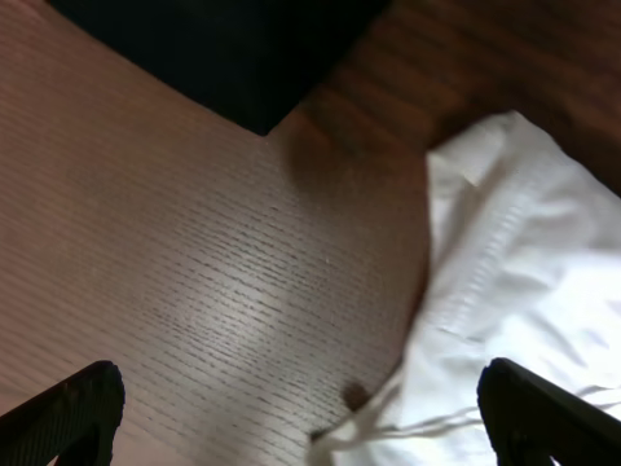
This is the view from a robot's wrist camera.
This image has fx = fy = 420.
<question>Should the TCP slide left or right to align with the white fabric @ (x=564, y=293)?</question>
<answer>Right, as far as I can tell.</answer>
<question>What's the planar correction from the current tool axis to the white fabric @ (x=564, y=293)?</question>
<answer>The gripper should go 11.2cm right and 2.8cm down.</answer>
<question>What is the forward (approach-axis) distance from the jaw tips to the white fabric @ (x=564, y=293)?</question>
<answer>The white fabric @ (x=564, y=293) is 7.7cm ahead.</answer>
